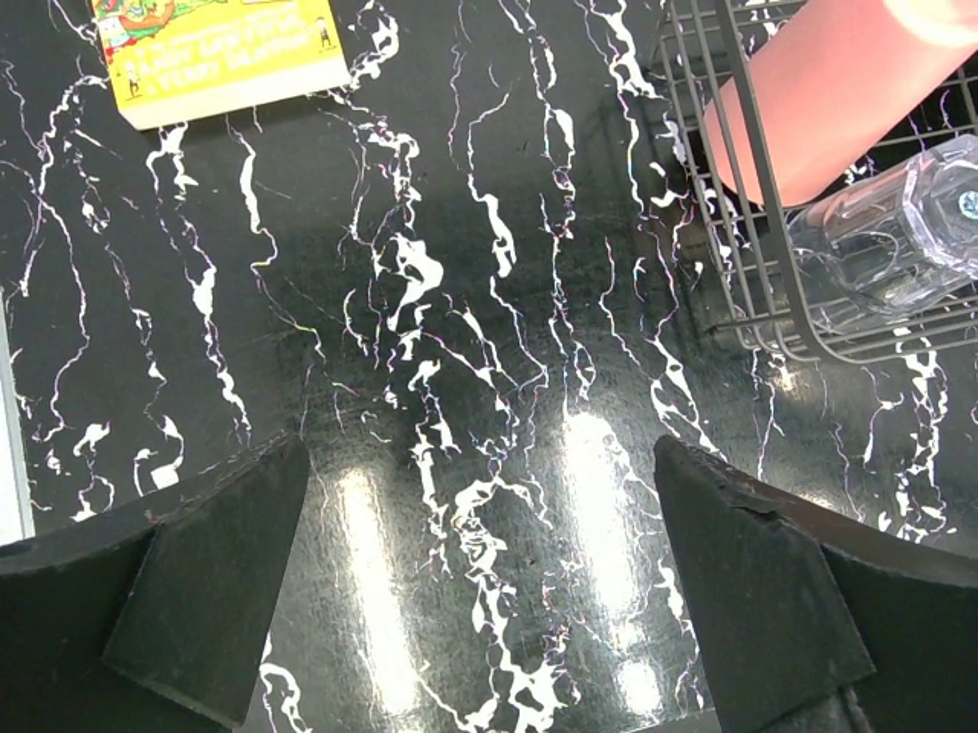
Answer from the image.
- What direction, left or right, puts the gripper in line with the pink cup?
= right
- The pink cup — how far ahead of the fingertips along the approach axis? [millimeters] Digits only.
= 183
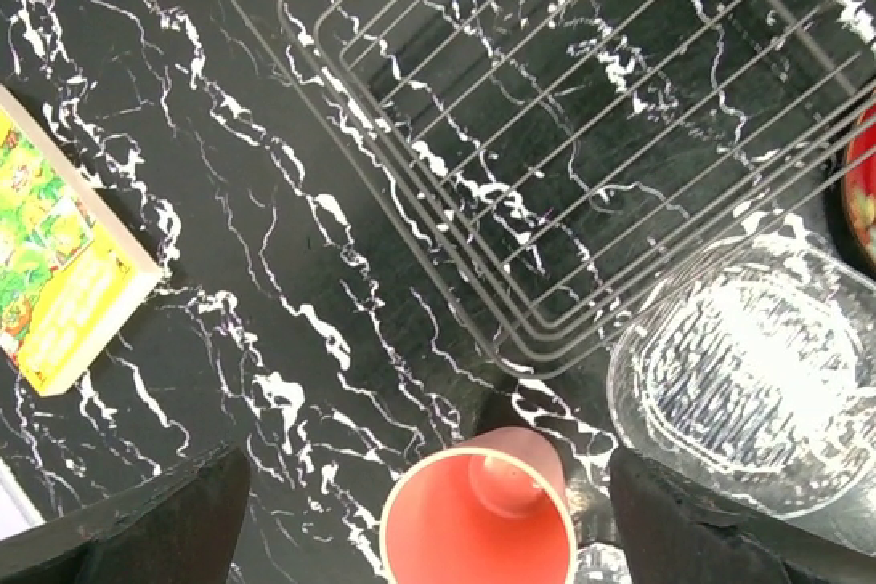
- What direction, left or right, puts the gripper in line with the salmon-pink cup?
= right
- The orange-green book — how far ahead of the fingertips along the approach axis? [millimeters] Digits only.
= 269
